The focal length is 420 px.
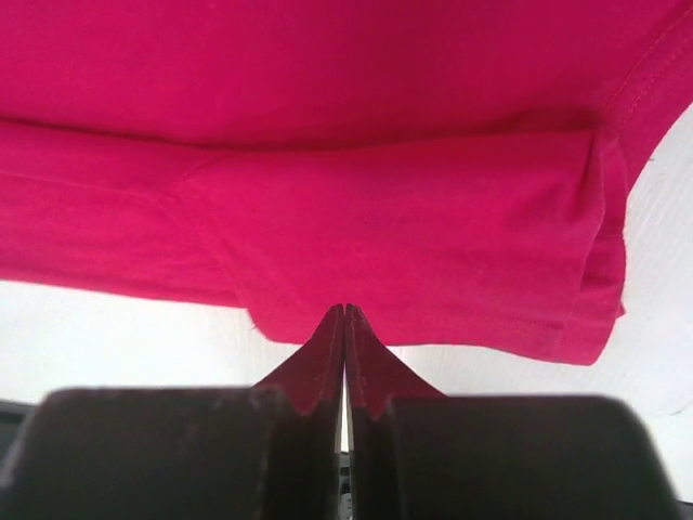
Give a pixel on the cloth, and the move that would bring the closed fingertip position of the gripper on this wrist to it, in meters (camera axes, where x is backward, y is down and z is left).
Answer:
(347,130), offset (-0.030, -0.075, -0.001)

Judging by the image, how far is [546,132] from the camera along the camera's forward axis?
164 mm

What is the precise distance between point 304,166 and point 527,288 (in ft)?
0.399

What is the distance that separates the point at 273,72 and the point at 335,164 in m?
0.045

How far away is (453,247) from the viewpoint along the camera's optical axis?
8.08 inches

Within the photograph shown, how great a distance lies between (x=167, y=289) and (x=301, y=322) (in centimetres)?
8.3

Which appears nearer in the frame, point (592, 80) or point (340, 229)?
point (592, 80)

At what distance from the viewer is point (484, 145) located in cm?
16.8

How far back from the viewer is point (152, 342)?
0.946 feet

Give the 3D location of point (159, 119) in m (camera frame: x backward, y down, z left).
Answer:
(-0.187, -0.065, 0.084)

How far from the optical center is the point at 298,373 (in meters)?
0.087

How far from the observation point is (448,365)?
26.7 cm

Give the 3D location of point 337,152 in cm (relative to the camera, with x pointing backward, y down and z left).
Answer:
(-18.6, -5.0, 0.5)

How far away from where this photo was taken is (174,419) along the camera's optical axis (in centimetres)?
3.3

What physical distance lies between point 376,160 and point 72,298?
219mm

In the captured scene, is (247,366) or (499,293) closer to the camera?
(499,293)

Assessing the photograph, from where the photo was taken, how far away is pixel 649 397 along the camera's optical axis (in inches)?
10.48

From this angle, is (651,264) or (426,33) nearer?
(426,33)
